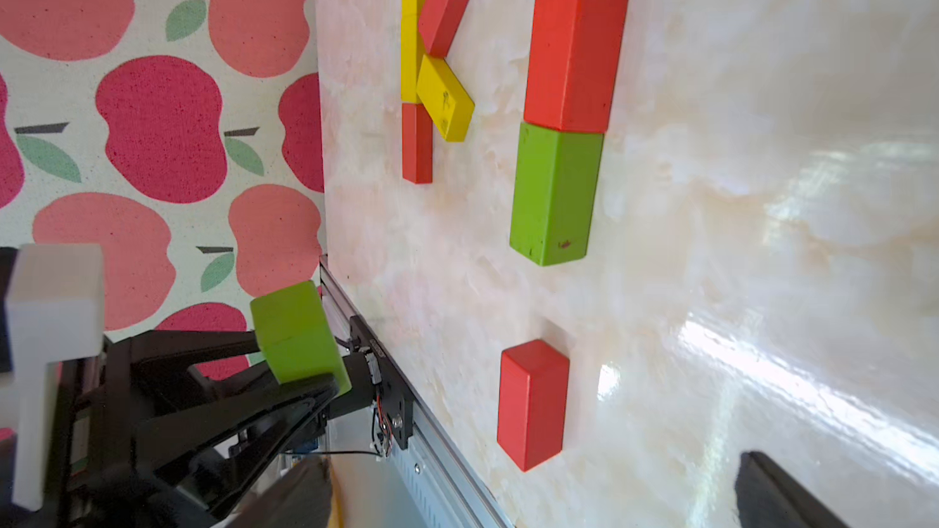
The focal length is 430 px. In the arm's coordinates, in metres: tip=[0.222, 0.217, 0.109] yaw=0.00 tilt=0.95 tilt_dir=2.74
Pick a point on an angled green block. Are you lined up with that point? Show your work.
Angled green block: pixel (294, 336)
Going straight down, the gripper lands at: (749, 360)
Offset right in the image: about -0.141 m
Offset up in the image: about -0.004 m
Image right, in the arm's axes = (cos(yaw), sin(yaw)) = (cos(0.00), sin(0.00)) = (1.000, 0.000)
Image up, in the arm's axes = (-sin(yaw), cos(yaw)) = (0.000, 1.000)
Move = offset right * image right + offset up * image up = -0.141 * (1.000, 0.000) + (-0.004) * (0.000, 1.000) = (-0.141, -0.004) m
New position = tip + move = (0.222, 0.217) + (-0.141, -0.004) = (0.081, 0.213) m
Length of the move = sqrt((-0.141)^2 + (-0.004)^2) = 0.141 m
Lined up (within 0.02 m)? 0.141 >= 0.02, so no
